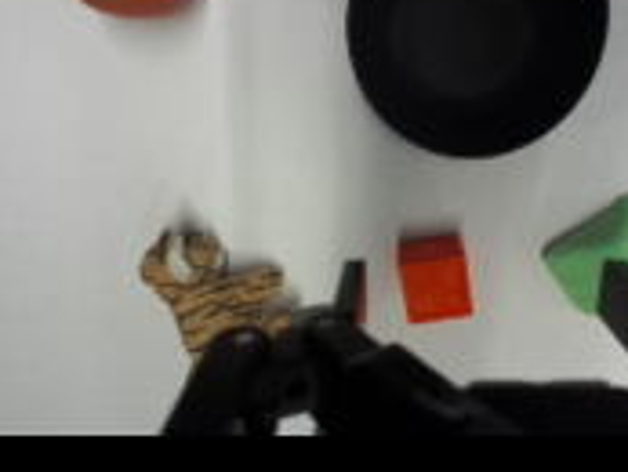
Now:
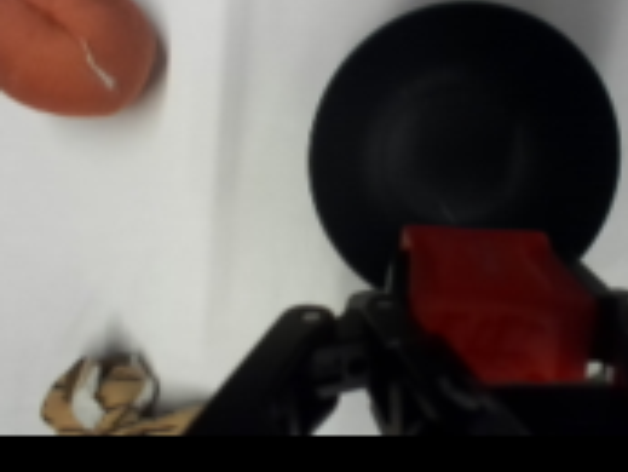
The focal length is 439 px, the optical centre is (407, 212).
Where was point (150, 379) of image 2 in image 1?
[220, 250]
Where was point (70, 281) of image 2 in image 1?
[143, 171]
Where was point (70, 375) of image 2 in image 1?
[161, 242]
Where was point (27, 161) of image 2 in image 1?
[92, 66]
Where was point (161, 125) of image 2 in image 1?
[207, 24]
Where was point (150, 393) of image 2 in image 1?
[222, 261]
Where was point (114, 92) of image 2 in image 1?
out of view
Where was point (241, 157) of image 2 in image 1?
[280, 49]
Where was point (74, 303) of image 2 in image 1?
[148, 190]
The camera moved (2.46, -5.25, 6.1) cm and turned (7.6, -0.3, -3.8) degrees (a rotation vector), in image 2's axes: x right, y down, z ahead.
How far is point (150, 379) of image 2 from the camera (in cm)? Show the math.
In image 1: (220, 250)
Lens distortion: small
Corrected for the turn = (220, 250) rotated by (-7.6, 0.3, 3.8) degrees = (215, 297)
Disparity in y = 297 - 379 = -82 px
Pixels from centre = 297 - 212 = 85 px
Depth = (focal length × move down - pixels from centre × move ahead) / disparity = (439 × (-5.25) - 85 × 6.1) / (-82) = (-2304.75 - 518.5) / (-82) = -2823.25 / (-82) = 34.4 cm
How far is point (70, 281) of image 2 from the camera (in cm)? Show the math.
In image 1: (143, 171)
Lens distortion: small
Corrected for the turn = (143, 171) rotated by (-7.6, 0.3, 3.8) degrees = (149, 212)
Disparity in x = 149 - 70 = 79 px
Pixels from centre = 149 - 407 = -258 px
Depth = (focal length × move right - pixels from centre × move ahead) / disparity = (439 × 2.46 - (-258) × 6.1) / 79 = (1079.94 - (-1573.8)) / 79 = 2653.74 / 79 = 33.6 cm
